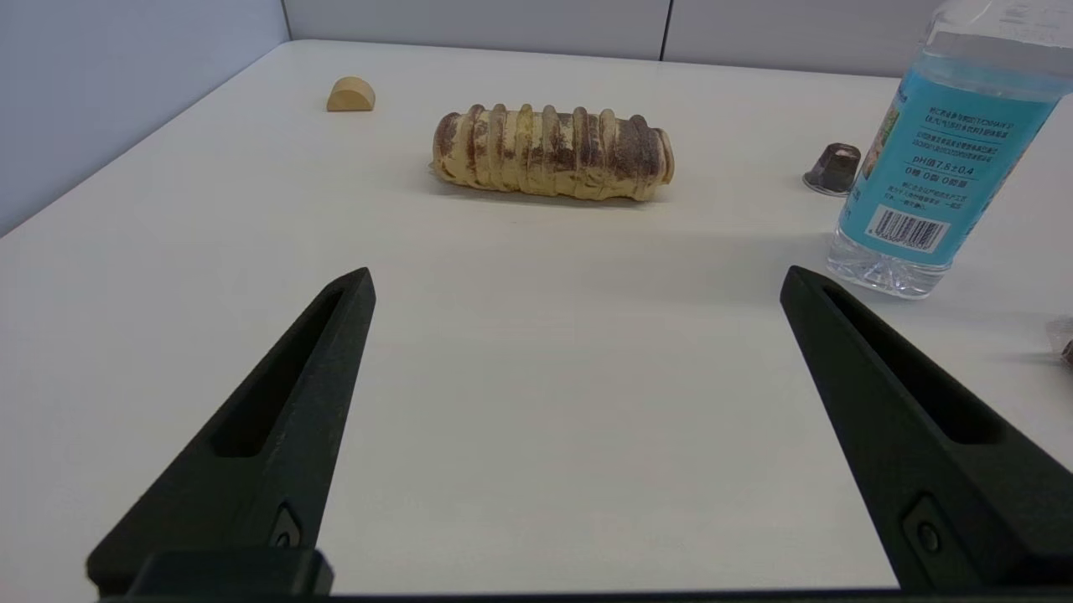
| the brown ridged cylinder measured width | 5.3 cm |
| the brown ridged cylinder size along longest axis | 15.0 cm |
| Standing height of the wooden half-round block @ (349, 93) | 1.8 cm |
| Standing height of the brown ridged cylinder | 4.2 cm |
